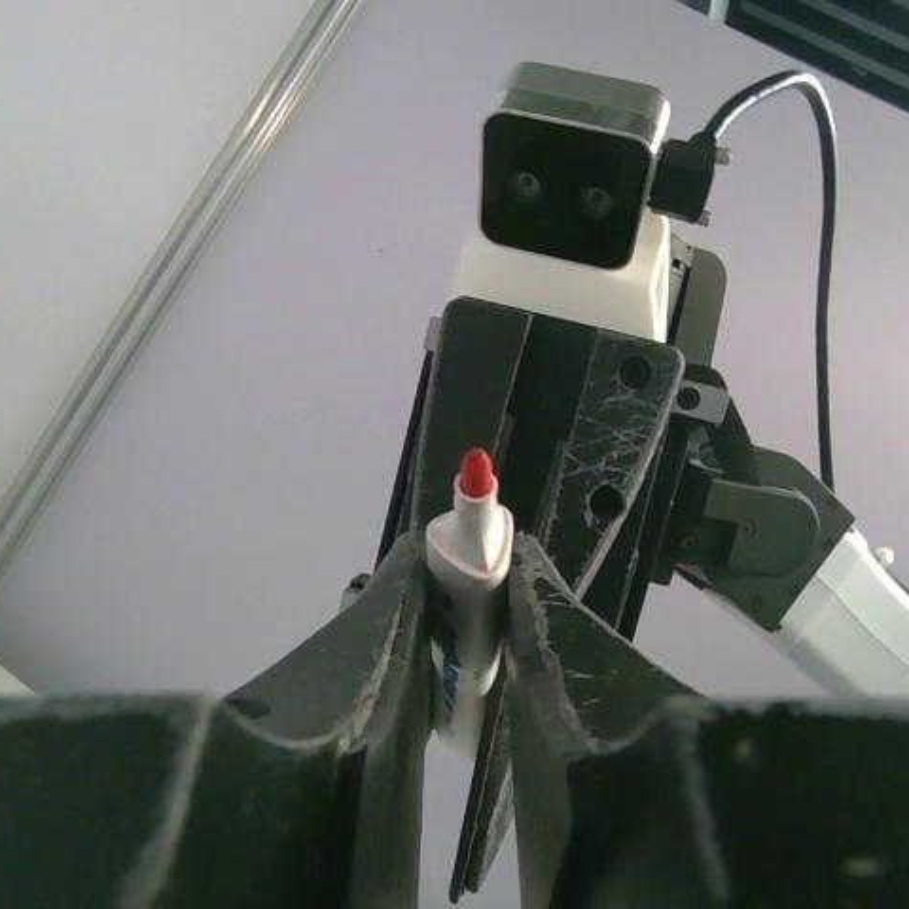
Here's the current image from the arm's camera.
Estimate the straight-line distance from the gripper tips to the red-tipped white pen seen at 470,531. About 3.4 centimetres.
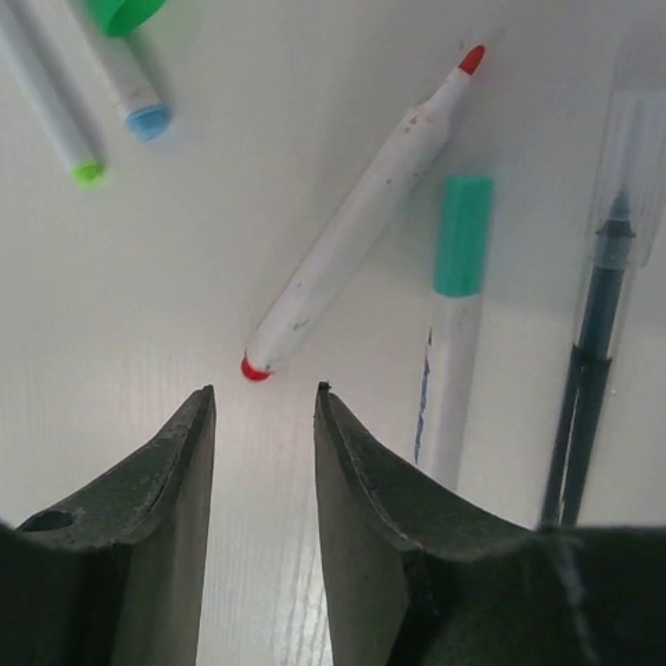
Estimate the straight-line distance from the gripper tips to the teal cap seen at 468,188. About 7.4 centimetres.
